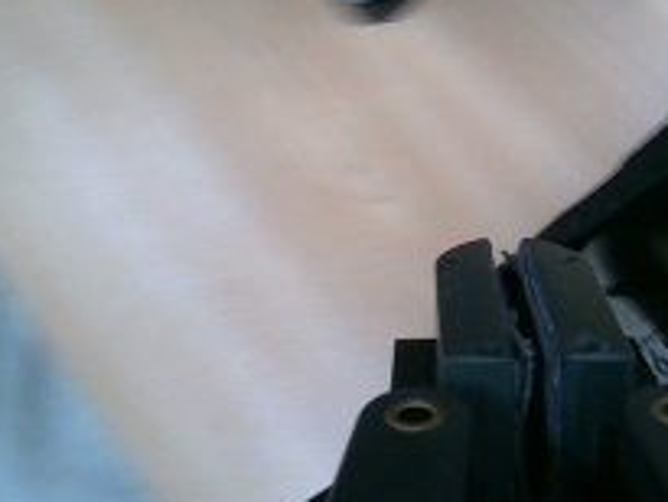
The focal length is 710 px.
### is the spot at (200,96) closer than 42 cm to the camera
Yes.

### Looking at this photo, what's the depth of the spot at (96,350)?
24.8 cm.

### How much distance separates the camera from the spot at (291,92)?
24.3 cm.

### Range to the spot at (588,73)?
21.7 cm.

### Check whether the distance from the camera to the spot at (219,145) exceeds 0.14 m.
Yes.

